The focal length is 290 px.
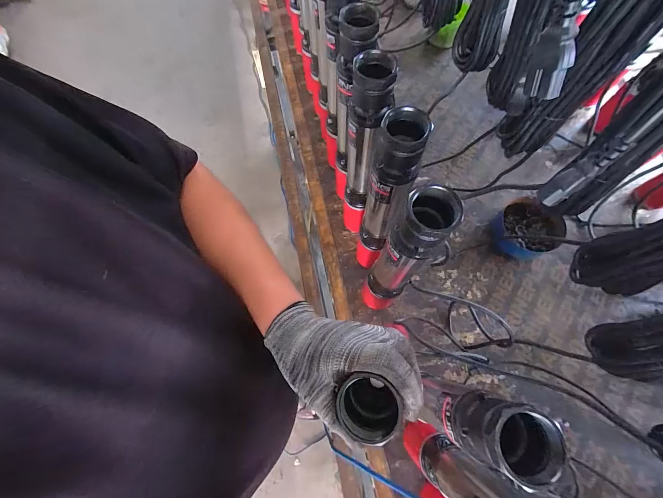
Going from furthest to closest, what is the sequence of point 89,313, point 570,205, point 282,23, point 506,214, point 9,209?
point 282,23 → point 506,214 → point 570,205 → point 89,313 → point 9,209

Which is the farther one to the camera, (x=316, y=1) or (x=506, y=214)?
(x=506, y=214)

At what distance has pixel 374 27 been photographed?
38.9 centimetres

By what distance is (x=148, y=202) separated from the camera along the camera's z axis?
0.831ft

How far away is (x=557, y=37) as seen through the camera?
0.622 feet

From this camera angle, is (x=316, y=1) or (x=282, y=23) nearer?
(x=316, y=1)

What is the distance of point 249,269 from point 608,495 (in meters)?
0.799

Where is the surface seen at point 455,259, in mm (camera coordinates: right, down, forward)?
(306, 27, 726)

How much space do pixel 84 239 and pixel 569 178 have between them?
1.129 ft

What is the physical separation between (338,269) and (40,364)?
0.598 m

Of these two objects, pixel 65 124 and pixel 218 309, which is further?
pixel 218 309

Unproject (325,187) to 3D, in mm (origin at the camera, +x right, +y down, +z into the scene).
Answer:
(-15, -172, 819)

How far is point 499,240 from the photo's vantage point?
2.383 feet

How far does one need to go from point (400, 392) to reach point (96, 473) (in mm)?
208

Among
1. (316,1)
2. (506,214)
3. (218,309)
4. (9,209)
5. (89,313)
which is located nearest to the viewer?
(9,209)

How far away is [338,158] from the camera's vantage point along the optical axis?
65.6 cm

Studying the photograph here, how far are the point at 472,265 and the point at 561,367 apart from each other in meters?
0.277

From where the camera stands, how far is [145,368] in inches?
8.16

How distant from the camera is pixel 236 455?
29.3 cm

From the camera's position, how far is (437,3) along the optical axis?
505 mm

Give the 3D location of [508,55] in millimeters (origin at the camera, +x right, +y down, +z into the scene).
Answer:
(247, -269, 409)

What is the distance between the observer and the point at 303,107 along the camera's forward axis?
35.27 inches

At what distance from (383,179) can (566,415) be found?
0.657 m
